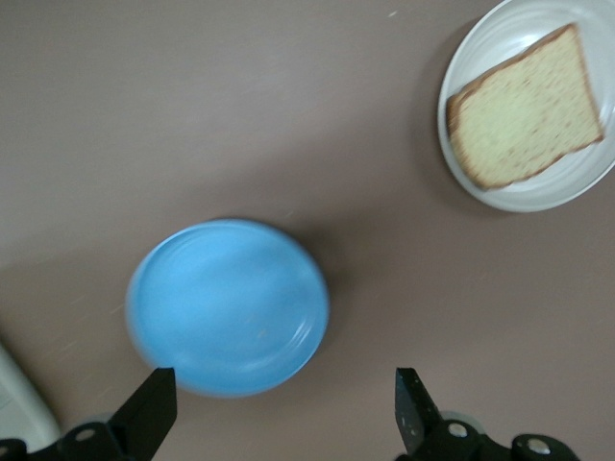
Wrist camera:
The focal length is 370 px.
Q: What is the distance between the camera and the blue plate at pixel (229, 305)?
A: 0.398 m
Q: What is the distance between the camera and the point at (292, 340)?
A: 0.412 m
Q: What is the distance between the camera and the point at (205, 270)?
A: 0.384 m
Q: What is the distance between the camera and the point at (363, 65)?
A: 0.345 m
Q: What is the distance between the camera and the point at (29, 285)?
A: 0.385 m
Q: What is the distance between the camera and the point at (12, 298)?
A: 0.387 m
